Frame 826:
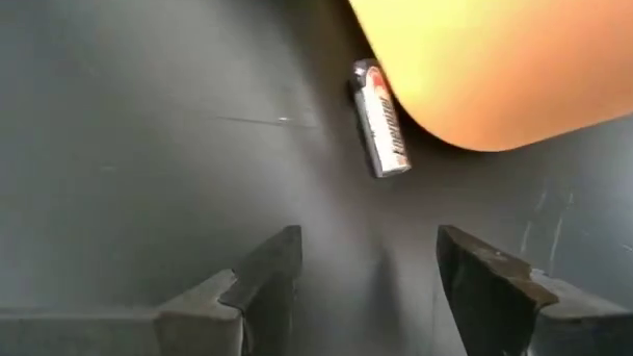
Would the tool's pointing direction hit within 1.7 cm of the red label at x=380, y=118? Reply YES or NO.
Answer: NO.
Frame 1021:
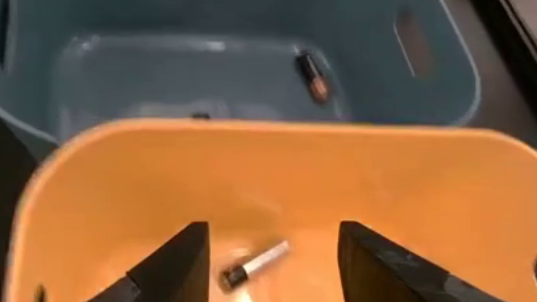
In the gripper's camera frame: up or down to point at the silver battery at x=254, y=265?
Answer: Down.
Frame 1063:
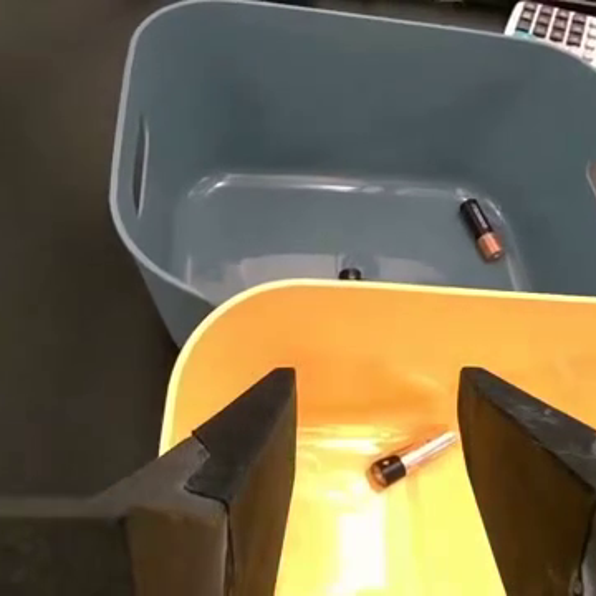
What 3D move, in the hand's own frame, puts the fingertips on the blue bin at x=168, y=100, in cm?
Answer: Left 9.6 cm; up 5.5 cm; forward 22.6 cm.
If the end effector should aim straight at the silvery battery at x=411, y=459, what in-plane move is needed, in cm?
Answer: Right 4.0 cm; down 12.6 cm.
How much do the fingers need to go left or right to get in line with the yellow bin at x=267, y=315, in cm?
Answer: Left 3.0 cm.
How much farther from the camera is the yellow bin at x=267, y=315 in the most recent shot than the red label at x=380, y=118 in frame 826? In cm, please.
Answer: 7.2 cm.
